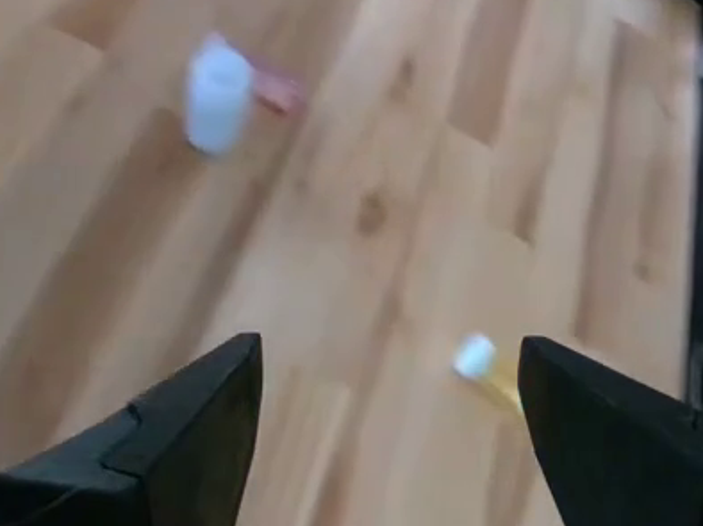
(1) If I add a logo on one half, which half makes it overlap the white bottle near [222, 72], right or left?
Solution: Left.
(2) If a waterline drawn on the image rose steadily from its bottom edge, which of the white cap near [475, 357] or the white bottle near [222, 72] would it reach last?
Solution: The white bottle.
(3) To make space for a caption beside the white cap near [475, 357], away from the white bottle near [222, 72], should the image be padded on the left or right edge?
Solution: Right.
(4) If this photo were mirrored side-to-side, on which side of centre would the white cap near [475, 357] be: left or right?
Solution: Left.
